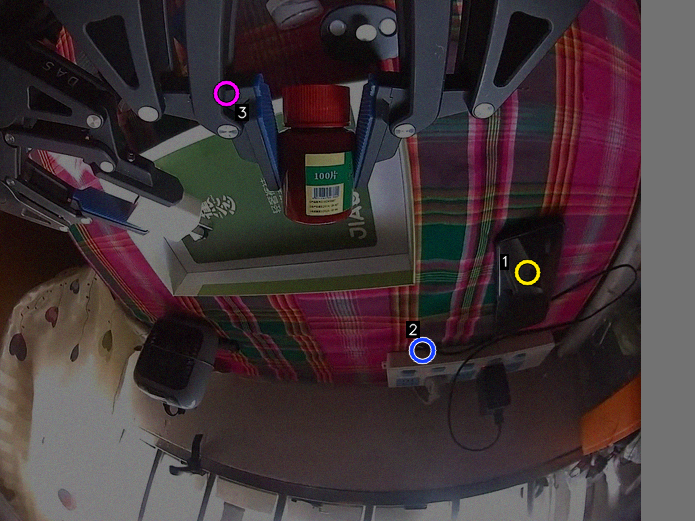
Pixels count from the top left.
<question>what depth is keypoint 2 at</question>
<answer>Looks like 32.5 cm.</answer>
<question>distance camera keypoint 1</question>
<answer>I'd estimate 20.0 cm.</answer>
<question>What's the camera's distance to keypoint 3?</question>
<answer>Estimated at 6.4 cm.</answer>
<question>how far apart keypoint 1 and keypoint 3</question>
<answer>That's roughly 27.0 cm.</answer>
